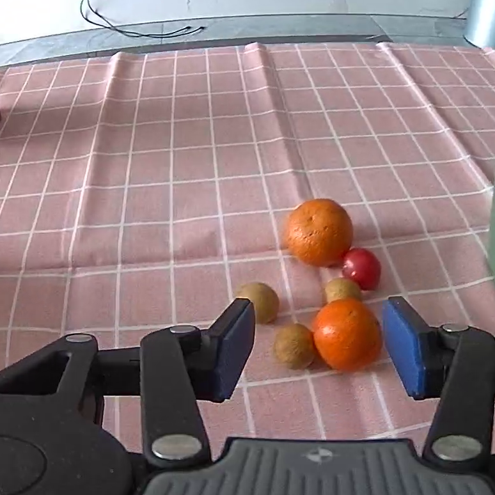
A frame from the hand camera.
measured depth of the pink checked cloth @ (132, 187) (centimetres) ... 37.2
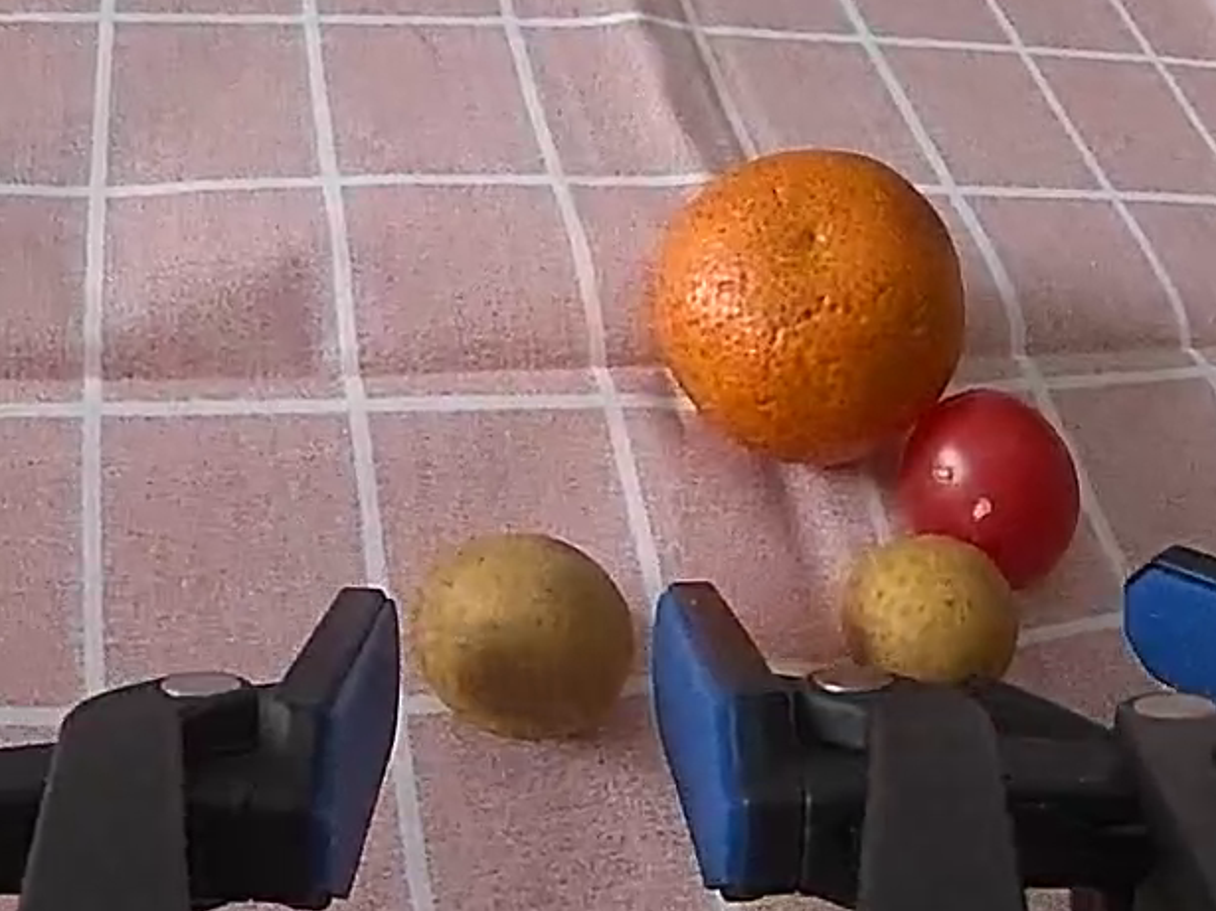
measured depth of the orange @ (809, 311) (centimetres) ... 19.9
